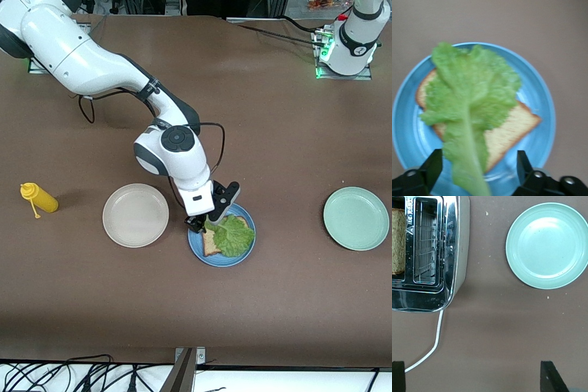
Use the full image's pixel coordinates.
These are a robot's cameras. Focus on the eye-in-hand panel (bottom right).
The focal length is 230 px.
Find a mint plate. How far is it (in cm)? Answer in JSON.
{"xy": [549, 245], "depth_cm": 54.2}
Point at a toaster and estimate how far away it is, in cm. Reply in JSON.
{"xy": [415, 235], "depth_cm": 37.6}
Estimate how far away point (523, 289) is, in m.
0.570
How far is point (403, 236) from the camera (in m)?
0.394
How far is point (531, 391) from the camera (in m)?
0.626
